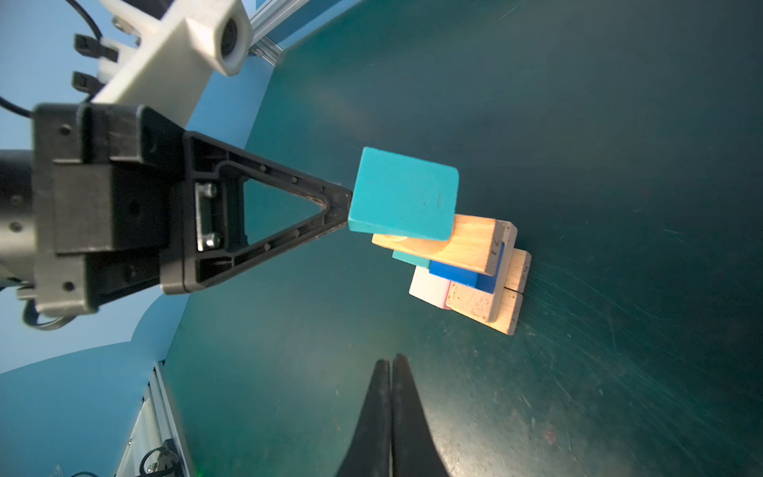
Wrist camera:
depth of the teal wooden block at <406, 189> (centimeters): 11.1
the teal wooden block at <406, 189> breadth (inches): 1.7
